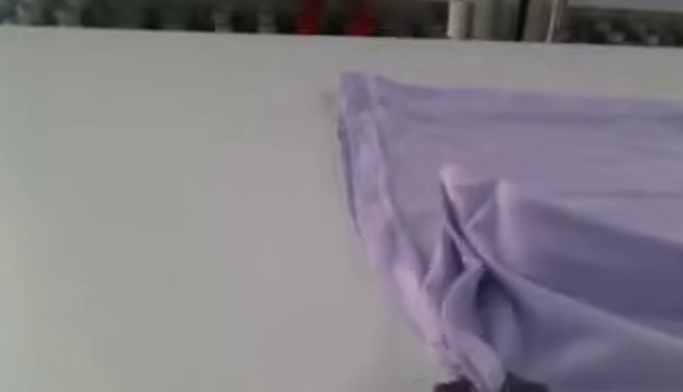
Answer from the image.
Q: Say how much deeper the spot at pixel x=368, y=93 sits than the spot at pixel x=153, y=275.
(1) 7.4cm (2) 46.3cm (3) 13.7cm (4) 25.2cm
A: 3
Q: Length of the straight line joining the spot at pixel x=211, y=141 and the spot at pixel x=541, y=79?
(1) 80.9cm (2) 13.0cm (3) 44.0cm (4) 24.0cm
A: 4
Q: Range to the spot at pixel x=211, y=141?
(1) 37.4cm (2) 19.4cm
A: 1
Q: What's the camera depth reading for the spot at pixel x=419, y=294?
(1) 12.7cm (2) 6.2cm (3) 26.2cm
A: 3
